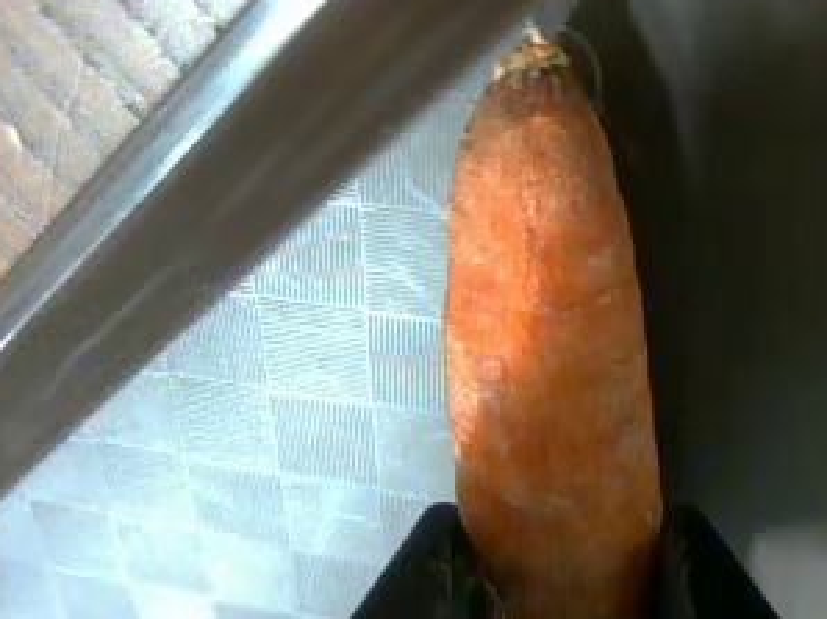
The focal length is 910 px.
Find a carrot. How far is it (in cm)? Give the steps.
Position in the image: (548, 356)
Edge pixels: (451, 397), (645, 379)
Span in the image = √((645 − 451)² + (397 − 379)²) = 195 px
Real span ≈ 1.8 cm
Depth = focal length × real span / span in the image = 910 × 1.8 / 195 = 8.4 cm
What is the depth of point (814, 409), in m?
0.091
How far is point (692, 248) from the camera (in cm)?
8.5
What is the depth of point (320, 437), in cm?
10.5
